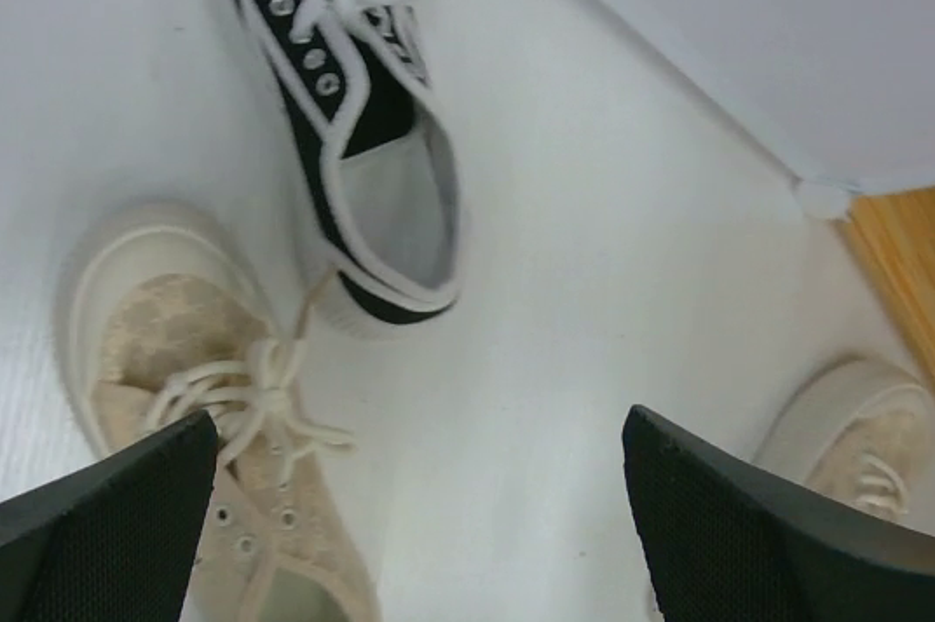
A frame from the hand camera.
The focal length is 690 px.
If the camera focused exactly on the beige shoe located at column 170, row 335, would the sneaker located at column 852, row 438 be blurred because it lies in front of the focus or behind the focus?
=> behind the focus
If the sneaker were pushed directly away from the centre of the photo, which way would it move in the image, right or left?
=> right
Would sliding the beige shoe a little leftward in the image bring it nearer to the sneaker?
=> no
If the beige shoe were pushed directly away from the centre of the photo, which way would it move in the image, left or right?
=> left
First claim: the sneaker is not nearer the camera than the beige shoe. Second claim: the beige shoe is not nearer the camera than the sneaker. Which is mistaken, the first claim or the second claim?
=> the second claim
